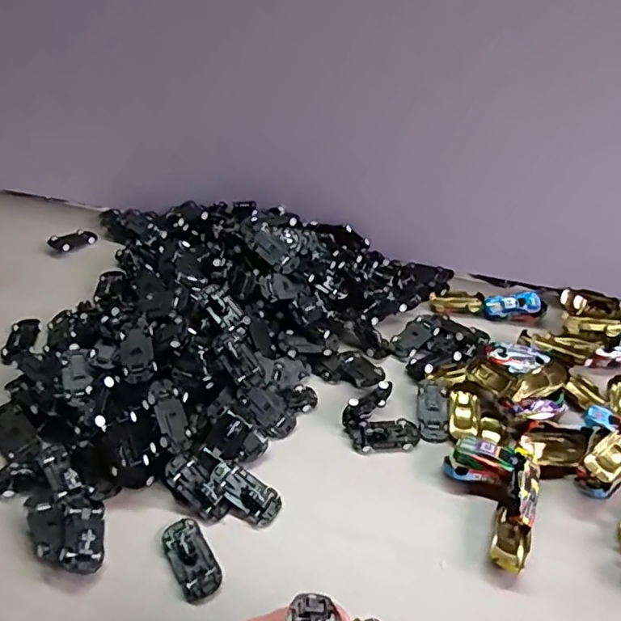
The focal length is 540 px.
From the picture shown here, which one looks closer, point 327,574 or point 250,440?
point 327,574

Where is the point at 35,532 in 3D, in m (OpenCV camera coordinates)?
(-0.221, 0.179, 0.433)

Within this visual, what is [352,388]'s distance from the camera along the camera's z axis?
1.846 ft

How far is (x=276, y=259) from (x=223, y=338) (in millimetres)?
111

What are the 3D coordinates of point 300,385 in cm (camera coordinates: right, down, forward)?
(-1.0, 7.7, 55.6)

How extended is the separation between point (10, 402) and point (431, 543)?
1.343 ft

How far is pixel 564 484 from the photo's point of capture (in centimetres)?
48.3

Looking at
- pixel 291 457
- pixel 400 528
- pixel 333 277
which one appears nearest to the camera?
pixel 400 528

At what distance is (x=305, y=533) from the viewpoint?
45.2 centimetres

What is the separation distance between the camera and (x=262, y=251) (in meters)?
0.593

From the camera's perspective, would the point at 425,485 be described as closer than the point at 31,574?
No

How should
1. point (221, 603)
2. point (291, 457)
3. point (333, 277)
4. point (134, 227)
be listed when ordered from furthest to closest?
1. point (134, 227)
2. point (333, 277)
3. point (291, 457)
4. point (221, 603)

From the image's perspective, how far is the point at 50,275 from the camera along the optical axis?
690 millimetres

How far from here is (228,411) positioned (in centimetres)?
49.3

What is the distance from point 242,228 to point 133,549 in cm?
35.0

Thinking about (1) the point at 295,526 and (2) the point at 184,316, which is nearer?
(1) the point at 295,526

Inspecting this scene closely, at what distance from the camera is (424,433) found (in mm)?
519

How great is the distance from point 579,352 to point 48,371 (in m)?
0.563

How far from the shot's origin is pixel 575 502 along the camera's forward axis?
0.474 metres

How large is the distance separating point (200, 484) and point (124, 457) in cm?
6.8

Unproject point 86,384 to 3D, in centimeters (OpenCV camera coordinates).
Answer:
(-21.0, 6.9, 50.5)

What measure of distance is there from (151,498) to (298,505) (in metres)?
0.128

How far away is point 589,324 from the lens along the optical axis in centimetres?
61.6
